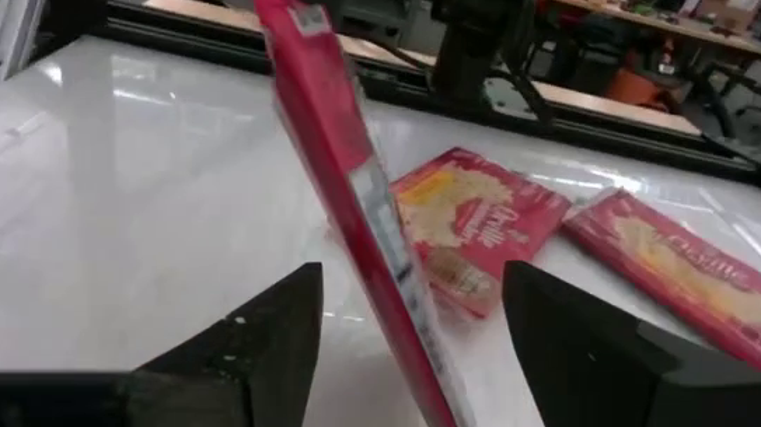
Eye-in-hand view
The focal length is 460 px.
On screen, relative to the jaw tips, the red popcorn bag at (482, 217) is higher.
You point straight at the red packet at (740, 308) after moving 22 cm right and 11 cm down.
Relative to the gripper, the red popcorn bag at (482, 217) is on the right.
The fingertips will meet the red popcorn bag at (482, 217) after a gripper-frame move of 6 cm right, 6 cm down and 18 cm forward.
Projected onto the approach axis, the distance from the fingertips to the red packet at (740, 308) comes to 15 cm.
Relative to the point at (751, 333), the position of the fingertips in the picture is higher.
